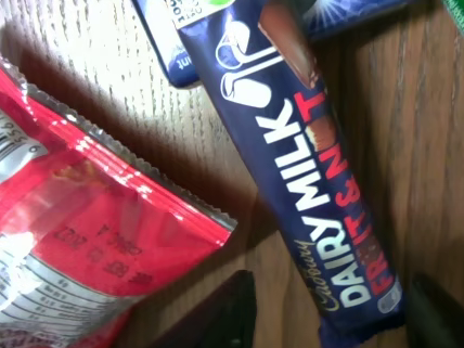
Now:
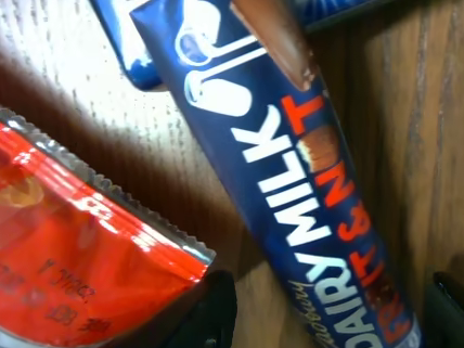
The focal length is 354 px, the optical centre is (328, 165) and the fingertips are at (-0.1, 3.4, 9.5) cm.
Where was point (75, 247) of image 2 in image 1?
[124, 216]
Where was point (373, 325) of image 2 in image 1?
[363, 278]
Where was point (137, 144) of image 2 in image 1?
[163, 134]
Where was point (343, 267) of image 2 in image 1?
[339, 228]
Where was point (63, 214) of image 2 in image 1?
[113, 189]
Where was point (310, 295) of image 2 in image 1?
[312, 252]
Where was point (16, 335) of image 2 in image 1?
[81, 284]
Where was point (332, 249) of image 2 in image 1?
[330, 213]
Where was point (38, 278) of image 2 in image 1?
[97, 239]
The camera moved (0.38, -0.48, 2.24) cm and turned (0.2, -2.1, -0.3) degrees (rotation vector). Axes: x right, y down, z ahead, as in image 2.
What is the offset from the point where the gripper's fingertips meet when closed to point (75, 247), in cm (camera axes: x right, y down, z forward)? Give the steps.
Same point in image 1: (124, 216)
Lens distortion: small
With the camera's turn undone = (124, 216) rotated by (-0.2, 2.1, 0.3) degrees = (141, 215)
Shift in x = 141 - 75 = 66 px
Pixels from centre = 141 - 328 = -187 px
Depth = (focal length * move right - pixels from centre * move ahead) / shift = (354 * 0.38 - (-187) * 2.24) / 66 = (134.52 - (-418.88)) / 66 = 553.4 / 66 = 8.4 cm
Right of the camera = (x - centre x) * depth / focal length = (75 - 328) * 8.4 / 354 = -6.0 cm
Down from the camera = (y - centre y) * depth / focal length = (247 - 165) * 8.4 / 354 = 1.9 cm
Offset = (right, down, depth) - fingertips = (-6.0, 1.9, 8.4) - (-0.1, 3.4, 9.5) = (-5.9, -1.5, -1.1) cm
Between the fingers? no
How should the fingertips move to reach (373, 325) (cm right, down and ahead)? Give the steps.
Same point in image 1: (363, 278)
Lens distortion: small
With the camera's turn undone = (363, 278) rotated by (-0.2, 2.1, 0.3) degrees = (376, 280)
Shift in y = 280 - 325 = -45 px
Pixels from centre = 280 - 165 = 115 px
Depth = (focal length * move down - pixels from centre * move ahead) / shift = (354 * (-0.48) - 115 * 2.24) / (-45) = (-169.92 - 257.6) / (-45) = -427.52 / (-45) = 9.5 cm
Right of the camera = (x - centre x) * depth / focal length = (373 - 328) * 9.5 / 354 = 1.2 cm
Down from the camera = (y - centre y) * depth / focal length = (325 - 165) * 9.5 / 354 = 4.3 cm
Offset = (right, down, depth) - fingertips = (1.2, 4.3, 9.5) - (-0.1, 3.4, 9.5) = (1.3, 0.9, 0.0) cm
Between the fingers? yes
